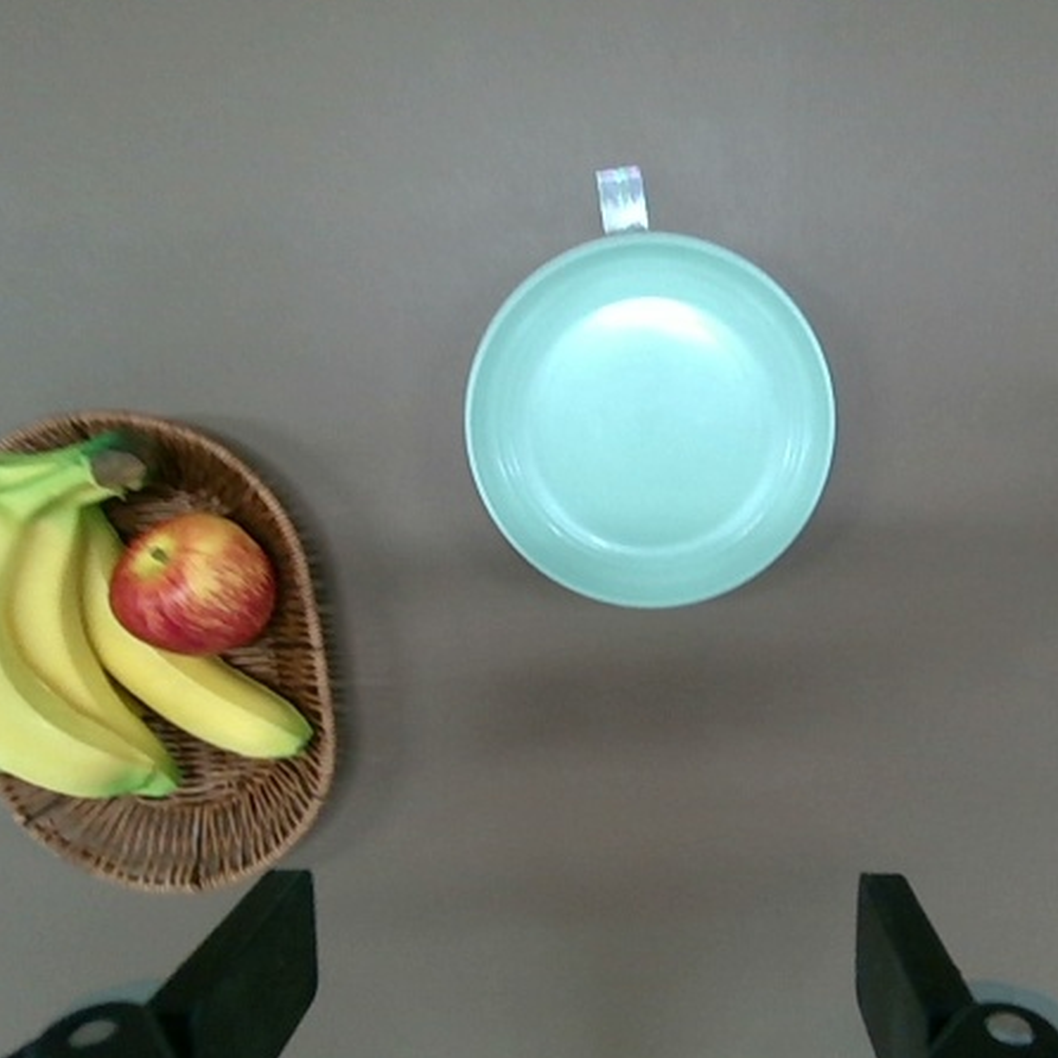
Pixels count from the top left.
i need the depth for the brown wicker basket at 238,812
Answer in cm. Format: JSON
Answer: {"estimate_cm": 55.2}
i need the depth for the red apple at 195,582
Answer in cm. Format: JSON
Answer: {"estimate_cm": 46.7}
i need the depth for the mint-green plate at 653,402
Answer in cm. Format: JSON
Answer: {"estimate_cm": 50.9}
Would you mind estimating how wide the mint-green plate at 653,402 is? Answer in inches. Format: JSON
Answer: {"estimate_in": 7.7}
